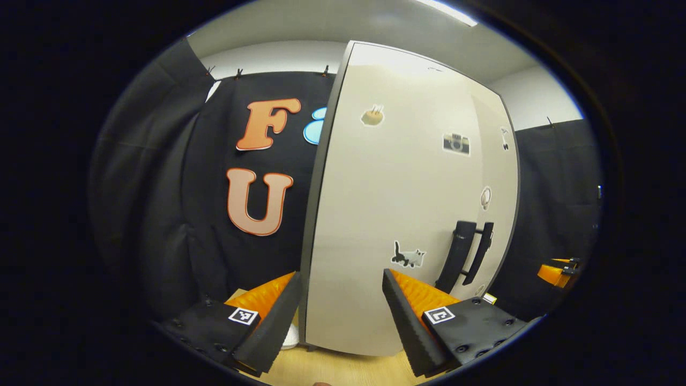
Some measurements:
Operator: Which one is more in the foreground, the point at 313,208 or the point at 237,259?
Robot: point at 313,208
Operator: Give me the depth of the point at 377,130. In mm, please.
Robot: 295
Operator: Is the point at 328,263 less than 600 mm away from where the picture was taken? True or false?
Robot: true
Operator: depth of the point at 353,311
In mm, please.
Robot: 309
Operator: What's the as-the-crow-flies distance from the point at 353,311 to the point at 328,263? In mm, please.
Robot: 165
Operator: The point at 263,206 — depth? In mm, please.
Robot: 737
